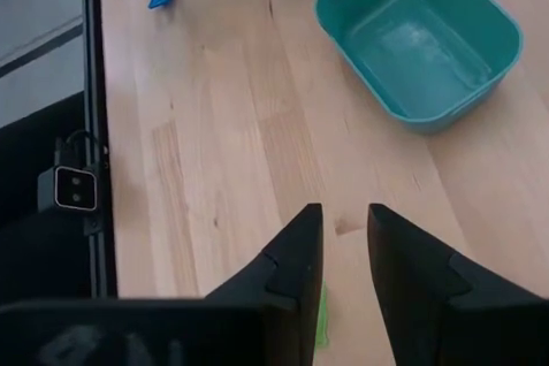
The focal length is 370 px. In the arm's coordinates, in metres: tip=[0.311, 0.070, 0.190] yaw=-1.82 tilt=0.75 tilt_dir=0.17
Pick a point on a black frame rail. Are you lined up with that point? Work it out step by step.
Black frame rail: at (92, 124)
Going straight down, the gripper lands at: (422, 256)
Offset right in the picture ~ -0.366 m
Offset up in the picture ~ 0.157 m
Picture right, in the arm's axes = (cos(yaw), sin(yaw)) = (cos(-1.82), sin(-1.82)) = (-0.247, -0.969)
Picture up, in the arm's axes = (-sin(yaw), cos(yaw)) = (0.969, -0.247)
Move = offset right * picture right + offset up * picture up = -0.366 * (-0.247, -0.969) + 0.157 * (0.969, -0.247) = (0.243, 0.316) m
Goal = tip + move = (0.311, 0.070) + (0.243, 0.316) = (0.554, 0.386) m
Length of the move = sqrt(0.243**2 + 0.316**2) = 0.399 m
Lined up (within 0.02 m)? 0.399 >= 0.02, so no
